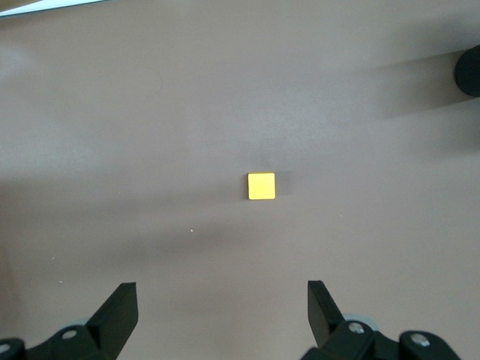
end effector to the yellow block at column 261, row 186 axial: 40 cm.
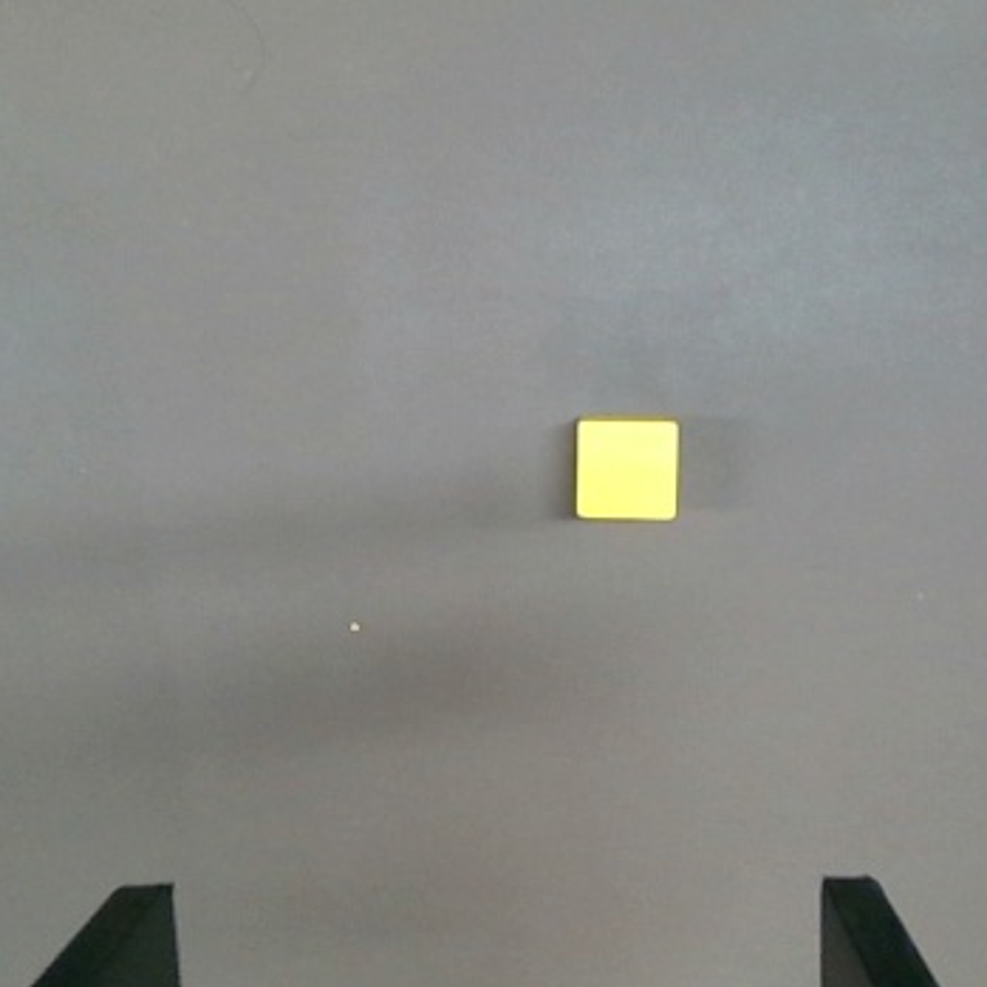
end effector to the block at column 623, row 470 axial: 40 cm.
